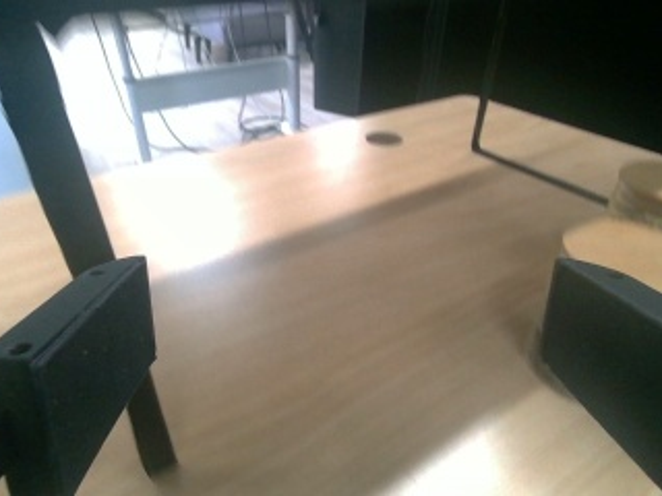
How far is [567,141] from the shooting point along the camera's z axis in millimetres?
592

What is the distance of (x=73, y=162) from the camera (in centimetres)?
12.5

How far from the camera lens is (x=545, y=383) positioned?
0.272 meters

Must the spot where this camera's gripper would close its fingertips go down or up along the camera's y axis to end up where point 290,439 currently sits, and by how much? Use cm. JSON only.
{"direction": "down", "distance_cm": 9.4}

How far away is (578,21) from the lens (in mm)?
1065

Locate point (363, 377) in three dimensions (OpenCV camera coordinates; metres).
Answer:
(0.019, 0.078, 0.273)

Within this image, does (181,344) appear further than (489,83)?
No

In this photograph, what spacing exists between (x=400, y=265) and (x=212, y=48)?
10.810 ft

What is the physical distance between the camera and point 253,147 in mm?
560

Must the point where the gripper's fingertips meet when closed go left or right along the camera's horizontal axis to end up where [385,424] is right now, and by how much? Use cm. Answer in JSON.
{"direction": "right", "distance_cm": 2.6}

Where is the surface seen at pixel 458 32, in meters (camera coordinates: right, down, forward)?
(0.415, -0.708, 1.487)

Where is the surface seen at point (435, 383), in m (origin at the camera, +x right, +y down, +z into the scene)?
(0.062, 0.080, 0.269)

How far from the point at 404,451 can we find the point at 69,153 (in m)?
0.205

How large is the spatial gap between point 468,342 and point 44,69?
0.270 metres

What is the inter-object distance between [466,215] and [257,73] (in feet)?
5.695

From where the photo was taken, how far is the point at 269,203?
17.53 inches

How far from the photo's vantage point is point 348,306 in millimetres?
323

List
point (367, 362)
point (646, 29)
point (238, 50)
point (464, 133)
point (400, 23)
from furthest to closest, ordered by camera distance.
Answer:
point (238, 50) > point (400, 23) > point (646, 29) > point (464, 133) > point (367, 362)

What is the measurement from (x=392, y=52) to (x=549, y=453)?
159.4 centimetres

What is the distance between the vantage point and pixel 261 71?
6.392 ft

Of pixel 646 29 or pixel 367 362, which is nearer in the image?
pixel 367 362

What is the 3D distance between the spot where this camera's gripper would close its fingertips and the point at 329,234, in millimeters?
287

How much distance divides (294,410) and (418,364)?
8.2 centimetres

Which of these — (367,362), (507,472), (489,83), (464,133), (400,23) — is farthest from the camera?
(400,23)

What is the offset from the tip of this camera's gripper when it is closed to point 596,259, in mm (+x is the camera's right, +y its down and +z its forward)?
(129, -2, 117)

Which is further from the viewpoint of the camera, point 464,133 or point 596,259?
point 464,133

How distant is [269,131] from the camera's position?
2.328 meters
